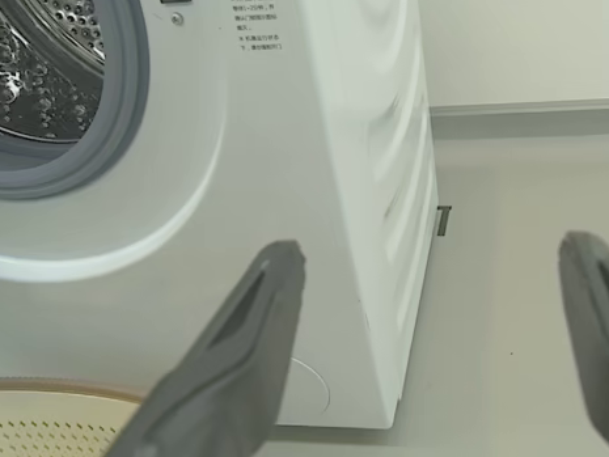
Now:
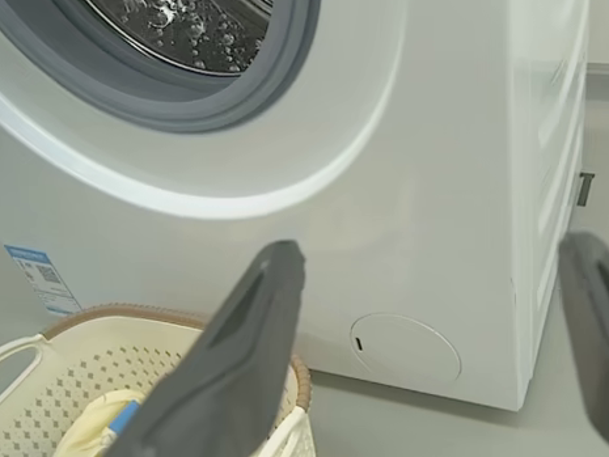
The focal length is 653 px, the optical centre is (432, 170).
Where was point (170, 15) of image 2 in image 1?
[17, 90]
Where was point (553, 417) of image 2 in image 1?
[424, 432]
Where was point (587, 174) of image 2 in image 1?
[444, 207]
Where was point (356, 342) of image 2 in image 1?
hidden
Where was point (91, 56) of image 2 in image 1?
out of view
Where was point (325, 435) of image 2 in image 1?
out of view
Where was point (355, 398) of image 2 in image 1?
hidden
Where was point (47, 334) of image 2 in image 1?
out of view
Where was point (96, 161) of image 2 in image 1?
out of view
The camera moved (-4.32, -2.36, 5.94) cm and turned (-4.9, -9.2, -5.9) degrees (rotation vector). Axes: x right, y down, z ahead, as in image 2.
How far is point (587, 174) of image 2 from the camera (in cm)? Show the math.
Same point in image 1: (444, 207)
Lens distortion: small
Without the rotation = (444, 207) rotated by (4.9, 9.2, 5.9) degrees = (549, 158)
Parallax in x = 549 - 587 = -38 px
Pixels from centre = 549 - 432 = 117 px
Depth = (focal length * move right - pixels from centre * move ahead) / parallax = (653 * (-4.32) - 117 * 5.94) / (-38) = (-2820.96 - 694.98) / (-38) = -3515.94 / (-38) = 92.5 cm
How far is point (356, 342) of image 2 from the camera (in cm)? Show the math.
Same point in image 1: hidden, so can't triangulate
Depth by eye: about 59.9 cm
